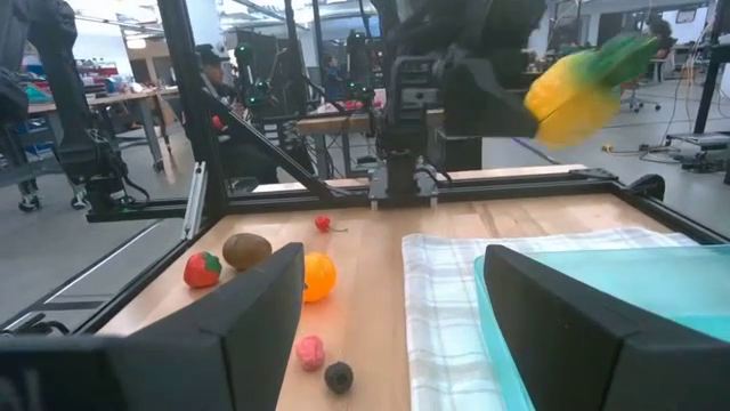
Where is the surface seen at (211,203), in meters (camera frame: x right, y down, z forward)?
(-0.287, 0.003, 0.697)

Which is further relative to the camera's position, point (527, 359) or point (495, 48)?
point (495, 48)

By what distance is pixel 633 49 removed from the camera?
20.5 cm

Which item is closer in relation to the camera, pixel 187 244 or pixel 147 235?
pixel 187 244

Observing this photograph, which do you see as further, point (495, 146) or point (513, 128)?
point (495, 146)

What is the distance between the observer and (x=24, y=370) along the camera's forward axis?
0.034 metres

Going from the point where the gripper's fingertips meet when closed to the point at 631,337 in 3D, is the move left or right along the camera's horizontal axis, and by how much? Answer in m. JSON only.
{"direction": "right", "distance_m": 0.032}

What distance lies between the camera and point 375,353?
13.27 inches

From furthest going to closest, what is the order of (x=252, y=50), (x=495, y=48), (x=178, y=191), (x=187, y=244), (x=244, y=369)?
(x=178, y=191)
(x=252, y=50)
(x=187, y=244)
(x=495, y=48)
(x=244, y=369)

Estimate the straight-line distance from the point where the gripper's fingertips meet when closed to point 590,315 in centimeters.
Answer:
5.3

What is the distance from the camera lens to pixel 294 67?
87.49 inches

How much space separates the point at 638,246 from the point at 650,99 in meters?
5.556

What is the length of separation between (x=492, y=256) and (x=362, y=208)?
1.906 ft

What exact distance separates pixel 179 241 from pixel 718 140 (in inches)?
167.86

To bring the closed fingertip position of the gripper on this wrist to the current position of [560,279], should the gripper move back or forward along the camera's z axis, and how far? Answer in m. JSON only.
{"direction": "back", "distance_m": 0.028}

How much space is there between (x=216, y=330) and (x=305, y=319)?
0.352 m

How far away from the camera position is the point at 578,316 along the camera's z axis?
2.66 inches

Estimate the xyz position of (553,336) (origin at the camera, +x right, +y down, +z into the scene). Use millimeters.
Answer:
(39, 27, 75)

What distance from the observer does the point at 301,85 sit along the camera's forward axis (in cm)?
216.5

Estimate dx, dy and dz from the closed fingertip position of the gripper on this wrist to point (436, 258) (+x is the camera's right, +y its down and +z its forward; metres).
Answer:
(0.083, 0.054, 0.366)

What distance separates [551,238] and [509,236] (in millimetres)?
54

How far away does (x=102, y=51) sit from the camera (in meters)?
4.201

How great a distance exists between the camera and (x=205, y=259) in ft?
1.515

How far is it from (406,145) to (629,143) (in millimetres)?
4143

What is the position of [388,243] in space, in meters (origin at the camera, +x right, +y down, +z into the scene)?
(0.037, 0.061, 0.541)

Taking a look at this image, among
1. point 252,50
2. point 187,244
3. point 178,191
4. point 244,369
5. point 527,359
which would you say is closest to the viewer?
point 244,369

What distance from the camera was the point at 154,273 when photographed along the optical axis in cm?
51.2
